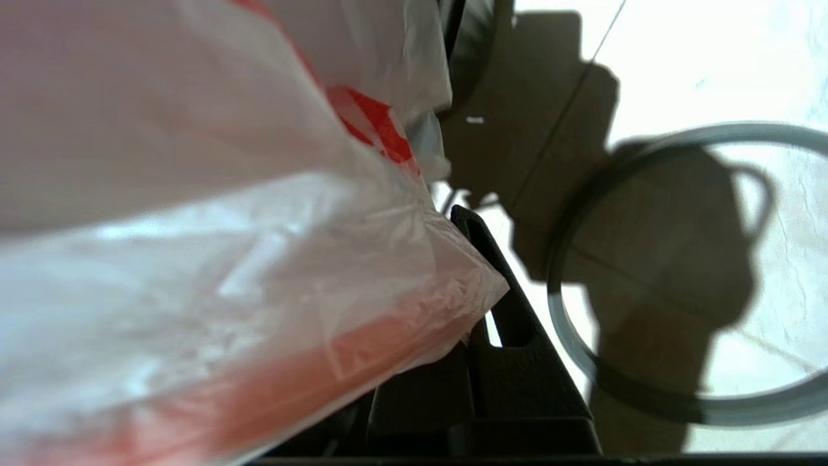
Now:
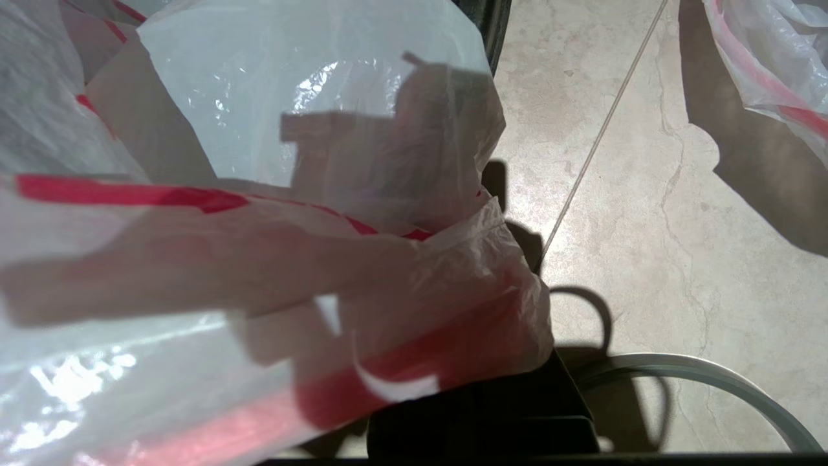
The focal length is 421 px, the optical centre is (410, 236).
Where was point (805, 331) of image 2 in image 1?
out of view
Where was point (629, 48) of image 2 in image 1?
out of view
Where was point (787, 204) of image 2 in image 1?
out of view
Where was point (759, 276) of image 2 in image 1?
out of view
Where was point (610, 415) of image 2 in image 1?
[680, 200]
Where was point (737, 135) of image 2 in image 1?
out of view
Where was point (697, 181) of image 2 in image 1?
out of view
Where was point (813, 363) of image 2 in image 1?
out of view
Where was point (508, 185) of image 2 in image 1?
out of view
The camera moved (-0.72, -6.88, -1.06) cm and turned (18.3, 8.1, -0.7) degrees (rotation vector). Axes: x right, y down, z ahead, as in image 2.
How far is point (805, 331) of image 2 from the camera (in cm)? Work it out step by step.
Match in image 1: out of view, so can't triangulate
Depth by eye ≈ 31.5 cm
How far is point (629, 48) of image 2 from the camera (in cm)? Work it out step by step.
Match in image 1: out of view, so can't triangulate
Depth by eye ≈ 33.2 cm
